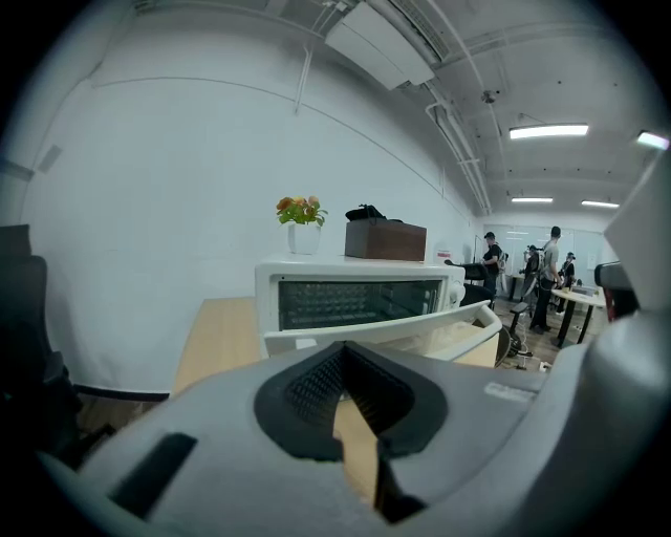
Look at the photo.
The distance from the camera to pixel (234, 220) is 0.77 m.
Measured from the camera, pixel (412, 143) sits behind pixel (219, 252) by 0.97 m.
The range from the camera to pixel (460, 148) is 1.77 m.
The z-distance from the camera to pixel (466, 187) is 3.32 m.
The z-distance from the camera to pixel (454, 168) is 2.74 m.
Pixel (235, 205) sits 0.76 m from the camera.
